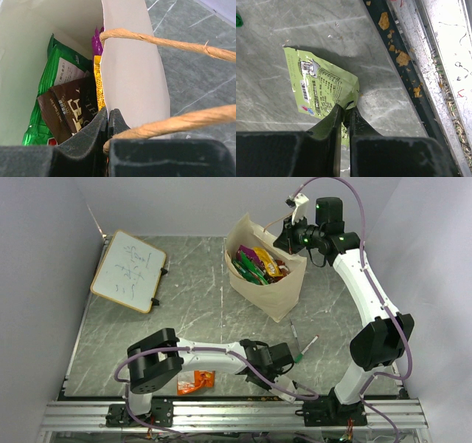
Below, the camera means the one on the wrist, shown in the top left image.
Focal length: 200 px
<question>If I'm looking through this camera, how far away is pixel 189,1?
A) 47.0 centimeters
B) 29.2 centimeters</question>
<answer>A</answer>
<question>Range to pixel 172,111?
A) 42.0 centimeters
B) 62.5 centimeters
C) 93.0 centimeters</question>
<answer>A</answer>
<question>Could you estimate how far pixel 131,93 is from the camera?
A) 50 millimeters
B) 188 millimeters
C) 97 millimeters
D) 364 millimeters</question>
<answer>B</answer>
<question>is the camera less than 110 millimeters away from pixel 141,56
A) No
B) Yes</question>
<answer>A</answer>
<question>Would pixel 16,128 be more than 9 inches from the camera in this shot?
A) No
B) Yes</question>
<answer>B</answer>
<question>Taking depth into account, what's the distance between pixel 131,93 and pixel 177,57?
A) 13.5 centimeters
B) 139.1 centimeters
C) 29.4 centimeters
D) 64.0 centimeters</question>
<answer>C</answer>
